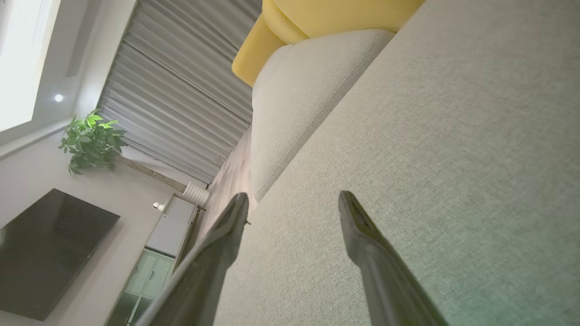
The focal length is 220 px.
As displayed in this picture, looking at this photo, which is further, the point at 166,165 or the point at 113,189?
the point at 166,165

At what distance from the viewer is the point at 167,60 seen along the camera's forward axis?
10.206 ft

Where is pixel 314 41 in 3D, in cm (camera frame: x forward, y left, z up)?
(87.8, -9.6, 55.3)

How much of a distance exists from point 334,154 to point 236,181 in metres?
2.250

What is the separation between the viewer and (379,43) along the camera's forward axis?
1.585 ft

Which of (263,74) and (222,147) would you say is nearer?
(263,74)

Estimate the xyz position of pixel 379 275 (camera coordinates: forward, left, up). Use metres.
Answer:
(0.066, -0.026, -0.028)

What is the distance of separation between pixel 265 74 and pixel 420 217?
1841 mm

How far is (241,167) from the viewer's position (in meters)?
2.598

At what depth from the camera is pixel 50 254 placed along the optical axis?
72.58 inches

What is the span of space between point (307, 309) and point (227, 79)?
12.016 feet

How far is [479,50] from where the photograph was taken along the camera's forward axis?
0.180 metres

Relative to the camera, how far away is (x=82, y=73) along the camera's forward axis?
299.8 cm

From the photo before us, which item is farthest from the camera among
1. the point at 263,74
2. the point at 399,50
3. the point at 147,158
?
the point at 147,158

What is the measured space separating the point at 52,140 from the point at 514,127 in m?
4.163

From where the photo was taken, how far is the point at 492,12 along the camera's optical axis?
190 mm

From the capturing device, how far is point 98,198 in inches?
102.27

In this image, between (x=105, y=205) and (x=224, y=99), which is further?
(x=224, y=99)

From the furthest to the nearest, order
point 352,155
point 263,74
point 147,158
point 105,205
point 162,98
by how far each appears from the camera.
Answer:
point 147,158
point 162,98
point 105,205
point 263,74
point 352,155

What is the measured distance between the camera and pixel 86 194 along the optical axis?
2.536m

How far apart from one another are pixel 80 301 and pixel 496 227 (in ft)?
8.952

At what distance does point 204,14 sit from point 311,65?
10.295 ft

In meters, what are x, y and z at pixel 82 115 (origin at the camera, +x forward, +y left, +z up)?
(3.273, 3.160, 1.001)
